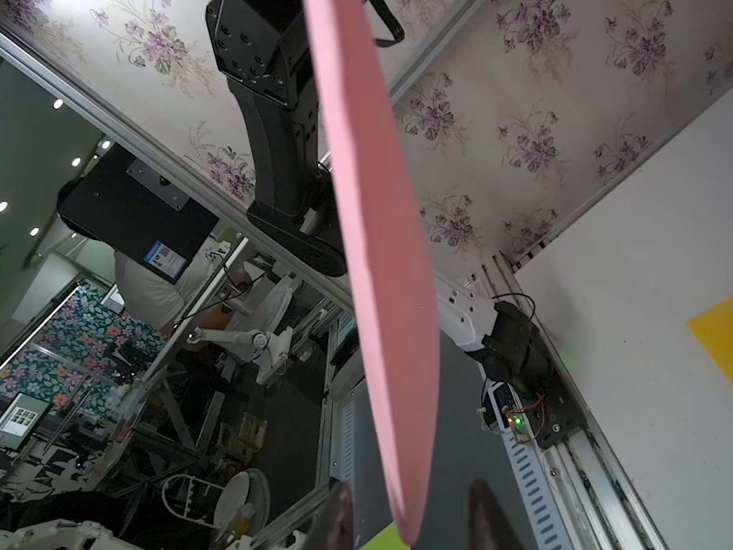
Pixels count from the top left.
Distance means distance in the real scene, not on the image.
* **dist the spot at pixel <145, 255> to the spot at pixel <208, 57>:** 388 millimetres
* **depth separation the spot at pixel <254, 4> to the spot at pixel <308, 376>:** 1121 millimetres
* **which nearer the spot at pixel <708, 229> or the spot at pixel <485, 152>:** the spot at pixel <708, 229>
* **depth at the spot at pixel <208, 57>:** 662 millimetres
